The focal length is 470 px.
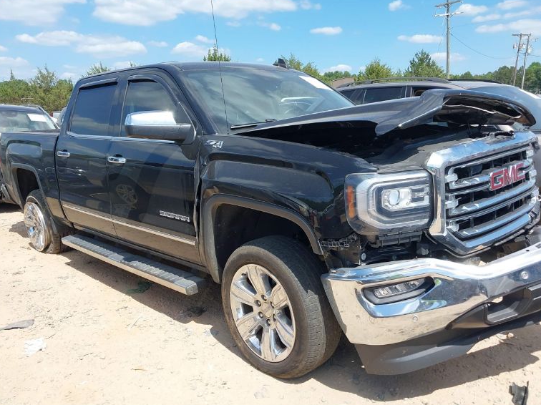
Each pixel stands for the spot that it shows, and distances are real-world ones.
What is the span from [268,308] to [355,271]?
799mm

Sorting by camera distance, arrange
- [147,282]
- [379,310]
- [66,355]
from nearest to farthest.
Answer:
[379,310] < [66,355] < [147,282]

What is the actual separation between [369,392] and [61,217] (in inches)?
156

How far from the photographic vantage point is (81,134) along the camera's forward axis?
187 inches

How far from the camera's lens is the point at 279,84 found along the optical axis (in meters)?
3.93

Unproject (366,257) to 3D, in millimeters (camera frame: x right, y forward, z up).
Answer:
(484, 2359, -279)

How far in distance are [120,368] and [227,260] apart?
3.40 ft

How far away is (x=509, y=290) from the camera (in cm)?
233

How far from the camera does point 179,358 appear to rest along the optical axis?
331 cm

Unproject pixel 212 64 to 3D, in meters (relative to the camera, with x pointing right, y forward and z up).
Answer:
(-0.47, 3.90, 1.13)

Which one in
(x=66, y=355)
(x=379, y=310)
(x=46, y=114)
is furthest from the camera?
(x=46, y=114)

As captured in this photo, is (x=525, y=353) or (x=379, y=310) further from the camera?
(x=525, y=353)

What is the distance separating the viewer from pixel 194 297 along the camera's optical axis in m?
4.38

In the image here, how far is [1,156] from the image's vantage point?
6.36m

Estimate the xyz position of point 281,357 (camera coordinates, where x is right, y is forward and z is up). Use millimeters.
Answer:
(67, 2839, -935)

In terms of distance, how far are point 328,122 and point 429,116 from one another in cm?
52

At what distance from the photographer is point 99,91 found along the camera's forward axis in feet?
15.3

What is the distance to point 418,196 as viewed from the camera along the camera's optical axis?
2.33 m

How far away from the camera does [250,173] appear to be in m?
2.85

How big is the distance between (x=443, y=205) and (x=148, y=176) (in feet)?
7.38

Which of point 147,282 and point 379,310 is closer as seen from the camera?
point 379,310

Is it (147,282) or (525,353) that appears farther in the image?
(147,282)

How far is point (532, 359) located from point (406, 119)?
1889 millimetres
